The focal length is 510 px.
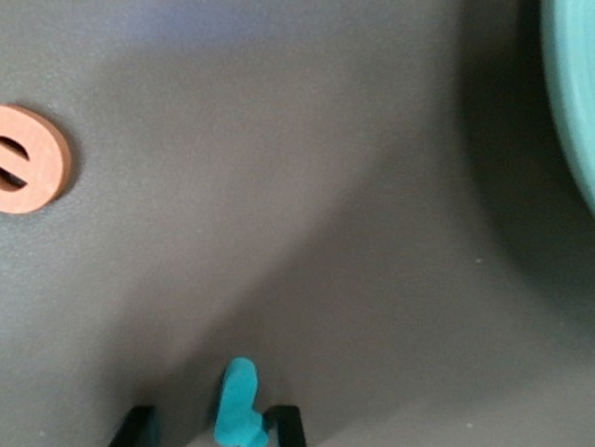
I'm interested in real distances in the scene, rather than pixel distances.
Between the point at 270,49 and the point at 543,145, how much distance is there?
7.9 centimetres

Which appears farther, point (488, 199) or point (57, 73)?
point (488, 199)

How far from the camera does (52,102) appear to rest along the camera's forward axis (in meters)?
0.127

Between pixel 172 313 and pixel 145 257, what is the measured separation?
1.8 centimetres

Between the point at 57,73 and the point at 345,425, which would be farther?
the point at 345,425

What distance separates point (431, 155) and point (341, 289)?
44mm

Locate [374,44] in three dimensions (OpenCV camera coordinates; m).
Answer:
(0.019, -0.046, 0.135)

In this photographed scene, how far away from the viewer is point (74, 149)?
13.0 centimetres

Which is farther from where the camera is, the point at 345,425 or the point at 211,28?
the point at 345,425

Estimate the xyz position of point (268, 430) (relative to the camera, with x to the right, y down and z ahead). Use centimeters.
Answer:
(-0.9, 6.3, 15.3)

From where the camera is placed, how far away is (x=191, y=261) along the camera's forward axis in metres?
0.141

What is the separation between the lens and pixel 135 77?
129 mm

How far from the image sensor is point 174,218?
5.42 inches

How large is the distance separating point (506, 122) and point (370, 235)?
0.154 ft

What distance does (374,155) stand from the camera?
0.141m

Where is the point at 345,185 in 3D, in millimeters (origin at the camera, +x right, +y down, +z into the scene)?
(13, -10, 142)

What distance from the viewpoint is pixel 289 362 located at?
151mm

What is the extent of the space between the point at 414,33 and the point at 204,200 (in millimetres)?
69

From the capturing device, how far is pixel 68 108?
128mm

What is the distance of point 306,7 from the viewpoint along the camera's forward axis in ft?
0.432

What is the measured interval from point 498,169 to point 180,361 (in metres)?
0.105
